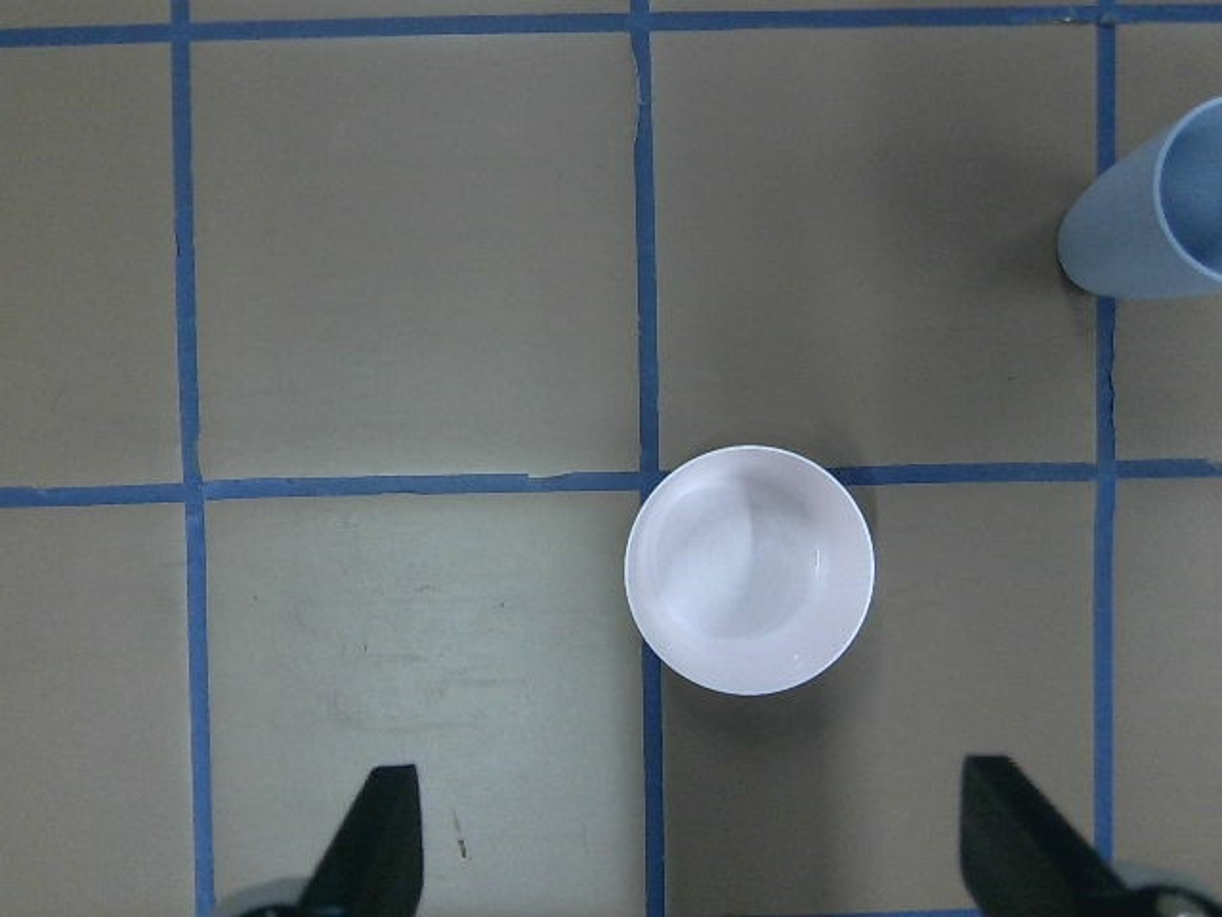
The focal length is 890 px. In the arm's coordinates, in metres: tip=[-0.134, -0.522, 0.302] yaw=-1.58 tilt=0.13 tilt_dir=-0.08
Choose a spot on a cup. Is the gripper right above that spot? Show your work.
Cup: at (1138, 237)
Spot straight below the gripper: (641, 588)
Error right in the image: about 0.216 m
Error up in the image: about 0.155 m
Image right, in the arm's axes = (cos(yaw), sin(yaw)) = (cos(-1.58), sin(-1.58)) = (-0.009, -1.000)
Image up, in the arm's axes = (-sin(yaw), cos(yaw)) = (1.000, -0.009)
Move = error right * image right + error up * image up = 0.216 * (-0.009, -1.000) + 0.155 * (1.000, -0.009) = (0.153, -0.217) m
Target = tip + move = (-0.134, -0.522) + (0.153, -0.217) = (0.019, -0.739) m
Distance to move = sqrt(0.153^2 + (-0.217)^2) = 0.266 m
Lined up (within 0.02 m)? 0.266 >= 0.02, so no
